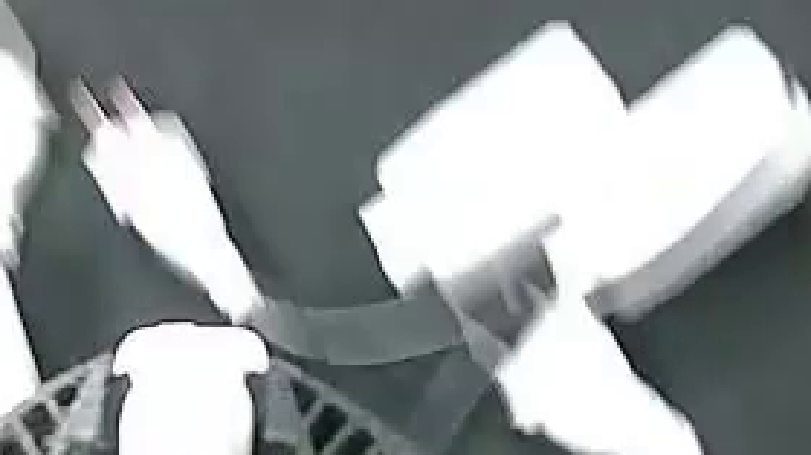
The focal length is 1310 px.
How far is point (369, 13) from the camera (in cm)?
31.3
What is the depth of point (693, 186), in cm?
26.1
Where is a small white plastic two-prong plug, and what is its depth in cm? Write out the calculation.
Position in the image: (146, 163)
Edge pixels: (124, 221), (207, 174)
Size in the image = sqrt((207 - 124)**2 + (221 - 174)**2) = 95 px
True size ~ 2.2 cm
Distance from the camera = focal length * true size / size in the image = 1310 * 2.2 / 95 = 30.3 cm
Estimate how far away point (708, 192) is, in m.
0.26
